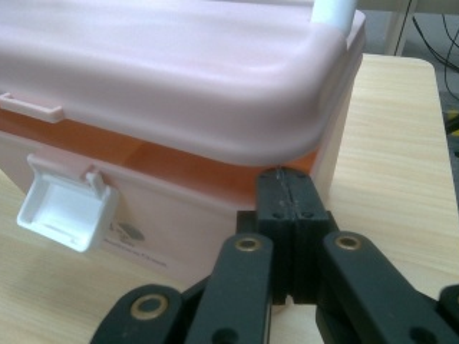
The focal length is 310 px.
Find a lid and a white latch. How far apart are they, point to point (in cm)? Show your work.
Lid: at (208, 78), depth ≈ 8.1 cm
White latch: at (68, 211), depth ≈ 15.2 cm
Gap across the image ≈ 9.0 cm
Depth gap = 15.2 − 8.1 = 7.1 cm
Total distance = √(gap across the image² + depth gap²) = √(9.0² + 7.1²) = 11.5 cm
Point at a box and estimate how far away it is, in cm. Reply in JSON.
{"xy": [136, 102], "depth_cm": 9.5}
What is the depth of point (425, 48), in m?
1.68
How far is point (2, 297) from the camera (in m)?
0.23
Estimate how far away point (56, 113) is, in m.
0.11
